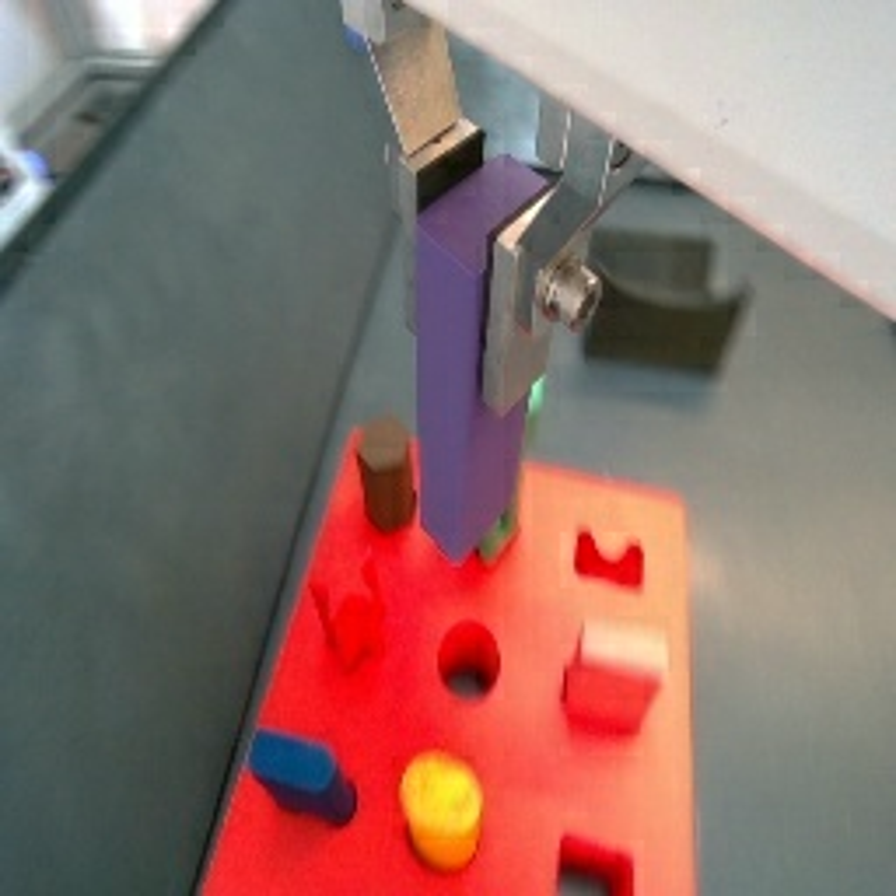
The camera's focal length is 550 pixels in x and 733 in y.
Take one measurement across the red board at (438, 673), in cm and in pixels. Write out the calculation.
Real span ≈ 23.5 cm
Edges: (274, 673), (687, 673)
Apparent span = 687 - 274 = 413 px
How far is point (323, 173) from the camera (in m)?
0.527
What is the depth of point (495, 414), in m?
0.156
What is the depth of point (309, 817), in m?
0.275
